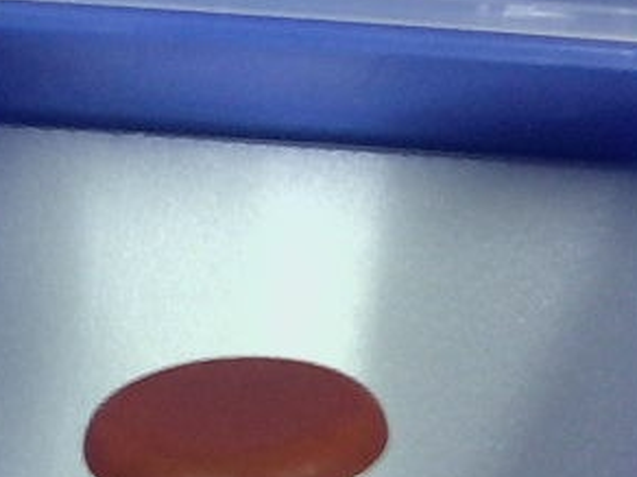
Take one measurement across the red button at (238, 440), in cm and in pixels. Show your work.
Real size: about 4.0 cm
Edges: (85, 455), (387, 427)
Size in the image = sqrt((387 - 85)^2 + (455 - 427)^2) = 303 px
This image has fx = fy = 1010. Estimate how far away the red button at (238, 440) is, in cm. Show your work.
Depth = focal length * real size / size in the image = 1010 * 4.0 / 303 = 13.3 cm
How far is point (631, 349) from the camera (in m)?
0.223
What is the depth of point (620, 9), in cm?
17.7
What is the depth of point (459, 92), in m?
0.190
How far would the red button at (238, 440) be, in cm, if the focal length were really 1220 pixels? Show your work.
Depth = focal length * real size / size in the image = 1220 * 4.0 / 303 = 16.1 cm
